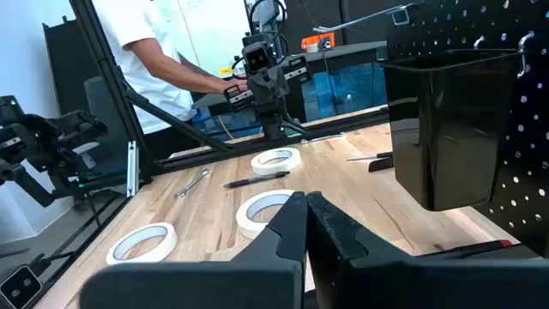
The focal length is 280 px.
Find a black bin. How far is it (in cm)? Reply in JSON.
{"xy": [450, 86], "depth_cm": 20.8}
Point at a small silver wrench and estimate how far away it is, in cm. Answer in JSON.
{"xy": [204, 172], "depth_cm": 70.6}
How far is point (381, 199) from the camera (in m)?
0.426
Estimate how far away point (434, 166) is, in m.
0.239
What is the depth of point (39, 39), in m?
2.517
